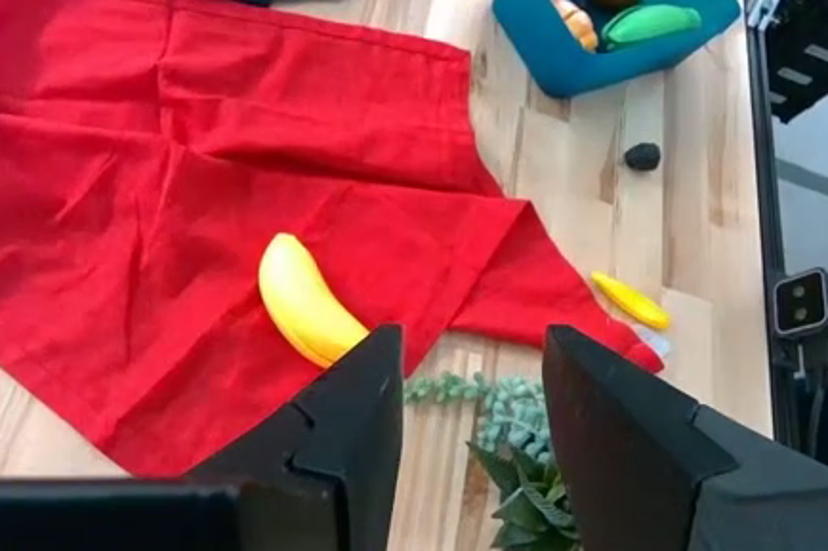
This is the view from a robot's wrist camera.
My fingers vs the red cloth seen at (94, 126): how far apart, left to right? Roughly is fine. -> left by 220 mm
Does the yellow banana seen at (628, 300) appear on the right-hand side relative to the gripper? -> yes
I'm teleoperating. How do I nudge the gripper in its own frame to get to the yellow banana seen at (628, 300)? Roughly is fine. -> right by 132 mm, then down by 128 mm, then forward by 304 mm
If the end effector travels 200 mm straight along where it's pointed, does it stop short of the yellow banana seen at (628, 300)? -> yes
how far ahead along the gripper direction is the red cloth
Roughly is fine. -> 291 mm
